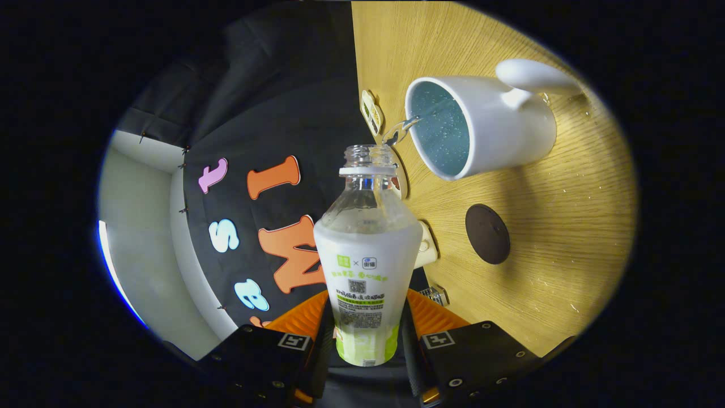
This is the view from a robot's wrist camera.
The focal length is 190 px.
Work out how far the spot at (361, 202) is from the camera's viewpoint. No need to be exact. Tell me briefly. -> Somewhere near 4 inches.
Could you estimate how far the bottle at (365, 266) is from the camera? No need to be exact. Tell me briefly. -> Maybe 3 inches.
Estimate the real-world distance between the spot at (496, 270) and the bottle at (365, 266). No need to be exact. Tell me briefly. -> About 11 inches apart.
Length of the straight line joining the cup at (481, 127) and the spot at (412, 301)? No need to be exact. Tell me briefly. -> Roughly 5 inches.
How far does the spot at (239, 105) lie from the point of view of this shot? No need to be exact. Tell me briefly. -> Estimated at 31 inches.
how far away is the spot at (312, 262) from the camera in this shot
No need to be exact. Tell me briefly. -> Approximately 28 inches.
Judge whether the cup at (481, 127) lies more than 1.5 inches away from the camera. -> yes
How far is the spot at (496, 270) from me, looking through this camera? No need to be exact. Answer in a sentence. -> It's 9 inches away.
